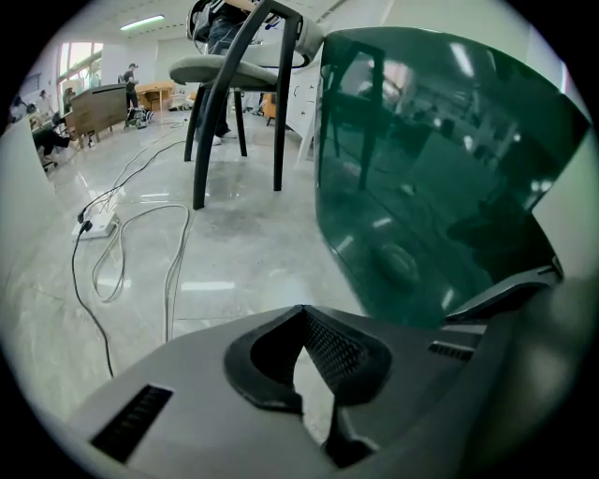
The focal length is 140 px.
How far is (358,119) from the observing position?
221 millimetres

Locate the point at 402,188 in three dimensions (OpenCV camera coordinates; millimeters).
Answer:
(169, -81, 195)

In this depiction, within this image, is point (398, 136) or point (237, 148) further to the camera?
point (237, 148)

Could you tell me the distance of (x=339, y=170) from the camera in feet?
1.062

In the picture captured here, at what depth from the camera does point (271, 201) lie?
52.8cm

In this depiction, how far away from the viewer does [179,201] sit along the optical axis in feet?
1.286

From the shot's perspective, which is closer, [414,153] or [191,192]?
[414,153]

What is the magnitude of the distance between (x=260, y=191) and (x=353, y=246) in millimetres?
417

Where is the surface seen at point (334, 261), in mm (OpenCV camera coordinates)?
(106, 73, 423)

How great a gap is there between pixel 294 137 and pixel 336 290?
5.665ft

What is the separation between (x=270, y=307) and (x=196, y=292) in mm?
168

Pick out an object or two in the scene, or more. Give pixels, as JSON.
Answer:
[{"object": "bathtub", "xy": [439, 187]}, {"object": "dark-legged chair", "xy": [238, 104]}]

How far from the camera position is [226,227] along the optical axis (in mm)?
388

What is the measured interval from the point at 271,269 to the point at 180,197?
42.4 centimetres

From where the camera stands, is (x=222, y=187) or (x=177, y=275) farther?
(x=222, y=187)

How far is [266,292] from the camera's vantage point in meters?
0.307

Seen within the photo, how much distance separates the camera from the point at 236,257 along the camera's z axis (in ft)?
1.110

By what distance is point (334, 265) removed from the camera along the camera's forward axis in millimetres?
414
